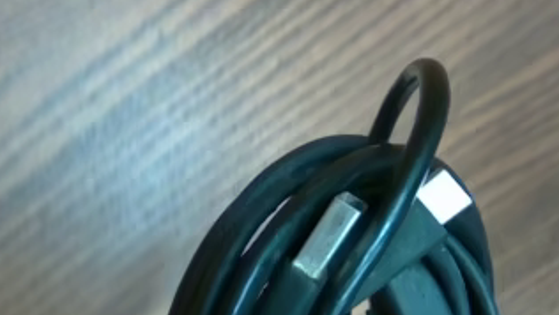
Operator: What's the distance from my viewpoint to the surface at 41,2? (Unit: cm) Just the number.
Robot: 24.4
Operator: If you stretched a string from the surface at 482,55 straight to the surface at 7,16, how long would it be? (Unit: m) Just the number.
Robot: 0.226
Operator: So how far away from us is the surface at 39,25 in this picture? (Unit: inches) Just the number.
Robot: 9.5
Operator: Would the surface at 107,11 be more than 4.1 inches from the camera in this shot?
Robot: Yes.
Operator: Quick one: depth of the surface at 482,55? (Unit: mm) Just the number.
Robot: 308
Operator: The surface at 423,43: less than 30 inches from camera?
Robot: Yes.
